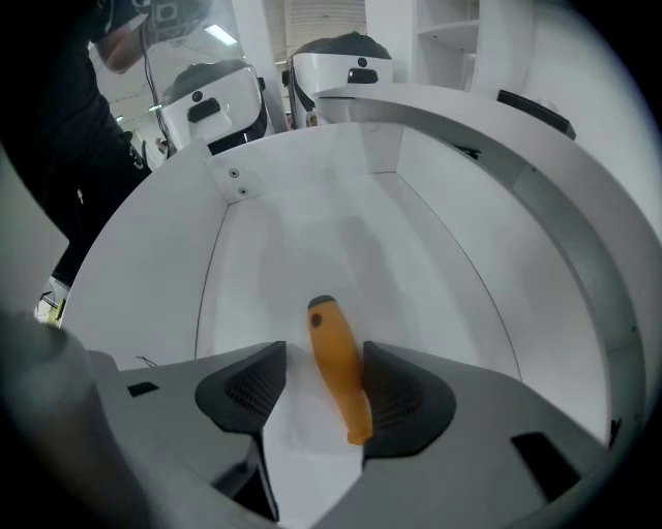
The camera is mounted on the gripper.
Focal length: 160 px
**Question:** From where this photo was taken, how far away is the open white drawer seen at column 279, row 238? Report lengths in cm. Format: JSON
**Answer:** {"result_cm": 17.6}

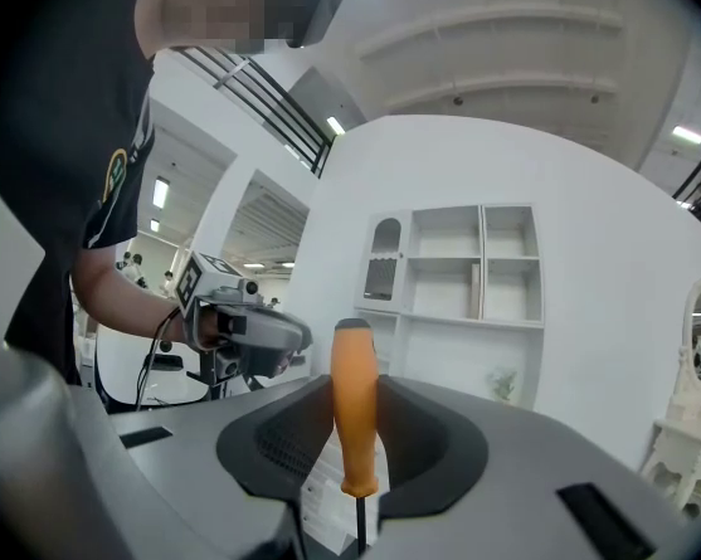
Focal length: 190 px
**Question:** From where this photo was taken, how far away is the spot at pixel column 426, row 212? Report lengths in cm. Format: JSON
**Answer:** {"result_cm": 111.4}

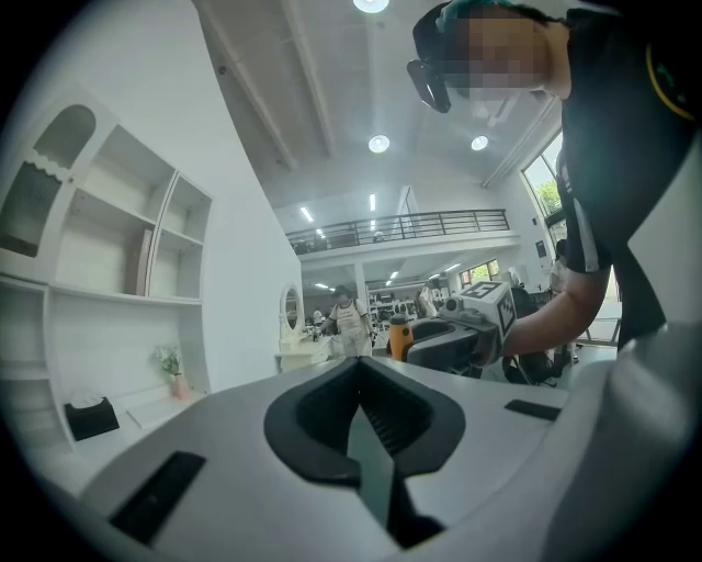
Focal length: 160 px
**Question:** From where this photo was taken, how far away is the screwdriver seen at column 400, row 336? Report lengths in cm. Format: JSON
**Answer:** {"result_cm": 19.4}

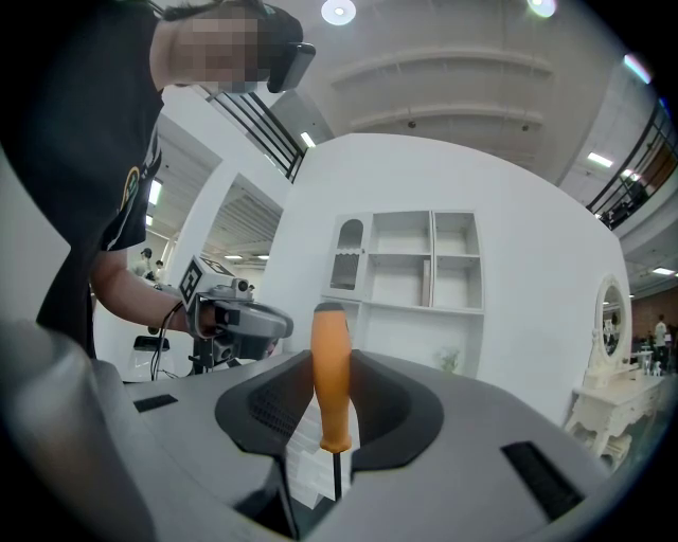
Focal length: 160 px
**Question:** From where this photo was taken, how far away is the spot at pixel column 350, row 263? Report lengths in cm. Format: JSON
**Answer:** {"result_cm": 109.9}

